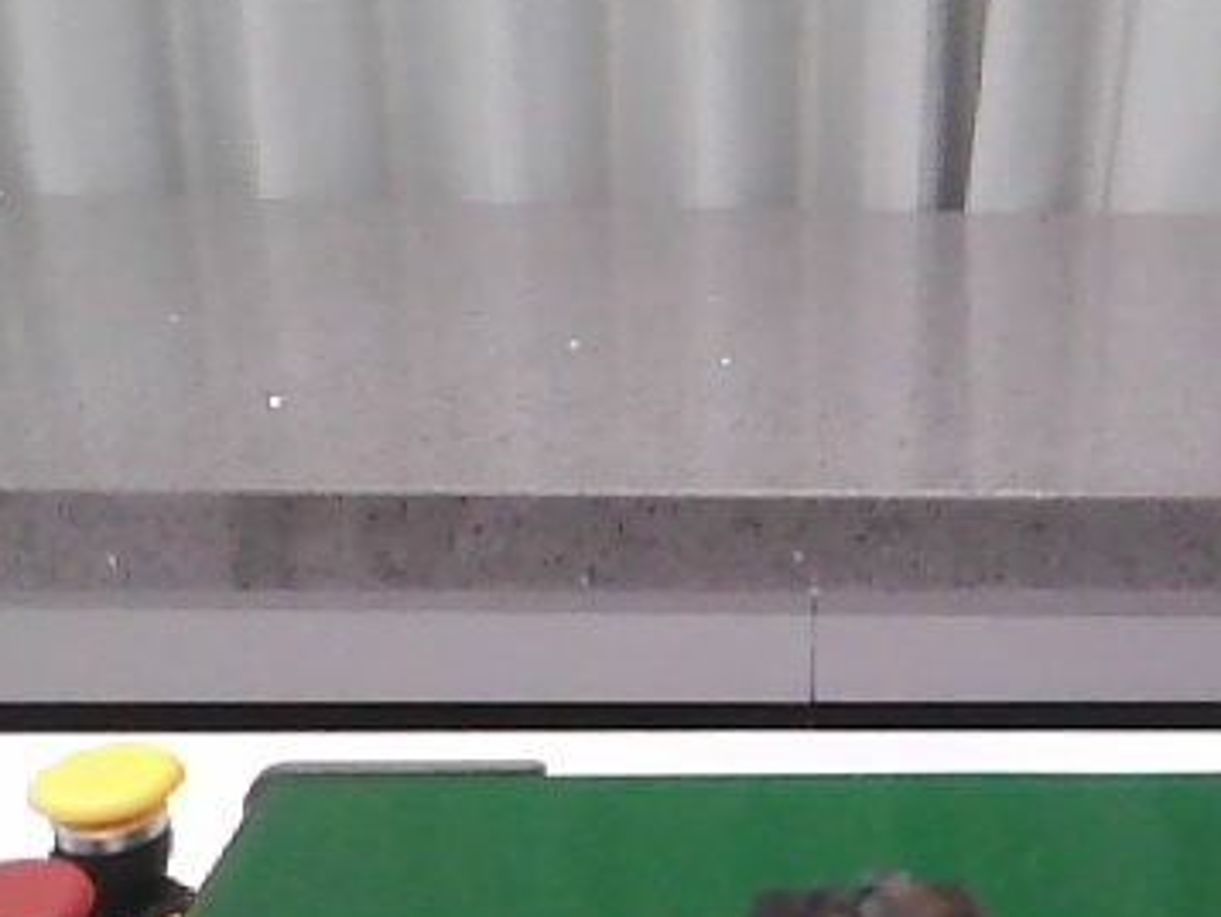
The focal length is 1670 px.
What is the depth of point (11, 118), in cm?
109.9
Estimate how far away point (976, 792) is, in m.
0.458
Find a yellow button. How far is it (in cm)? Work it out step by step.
Position in the image: (104, 788)
Edges: (32, 786), (176, 786)
Span in pixels = 176 - 32 = 144 px
Actual span ≈ 3.6 cm
Depth = focal length · actual span / span in pixels = 1670 · 3.6 / 144 = 41.8 cm
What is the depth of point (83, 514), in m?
0.597
